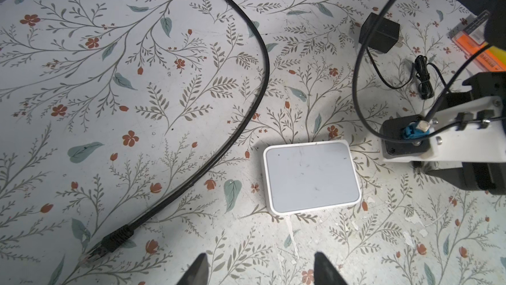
Current distance from fingertips to the network plug @ (117, 239)?
16 cm
